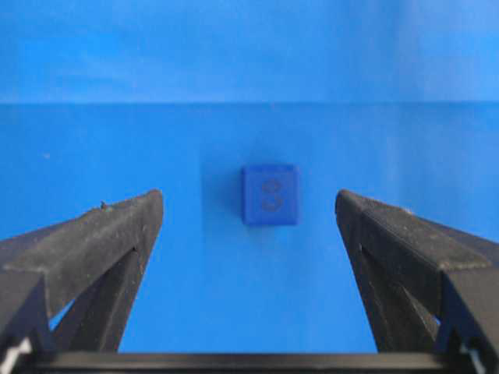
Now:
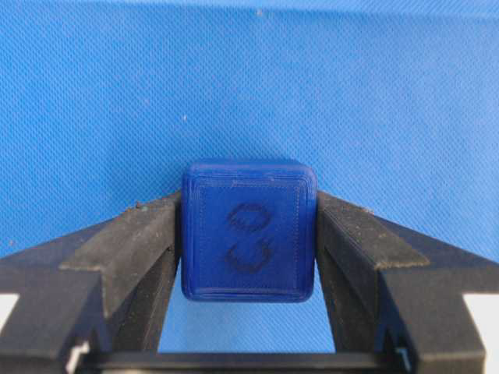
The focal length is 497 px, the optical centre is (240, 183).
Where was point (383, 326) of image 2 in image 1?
on the gripper
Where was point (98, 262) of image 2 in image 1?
on the gripper
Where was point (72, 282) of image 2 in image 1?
on the gripper
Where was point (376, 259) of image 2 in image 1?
on the gripper
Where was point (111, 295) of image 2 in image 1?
on the gripper
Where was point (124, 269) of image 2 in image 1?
on the gripper
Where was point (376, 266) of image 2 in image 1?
on the gripper
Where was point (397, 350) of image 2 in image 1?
on the gripper
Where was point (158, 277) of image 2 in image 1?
on the gripper
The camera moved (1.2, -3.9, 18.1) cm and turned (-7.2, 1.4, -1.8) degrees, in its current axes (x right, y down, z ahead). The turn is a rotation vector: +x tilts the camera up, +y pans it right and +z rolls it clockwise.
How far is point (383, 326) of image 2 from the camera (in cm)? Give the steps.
Same point in image 1: it moves with the camera, so can't triangulate
Estimated depth ≈ 9.0 cm
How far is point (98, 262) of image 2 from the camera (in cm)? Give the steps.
Same point in image 1: it moves with the camera, so can't triangulate
Estimated depth ≈ 9.7 cm
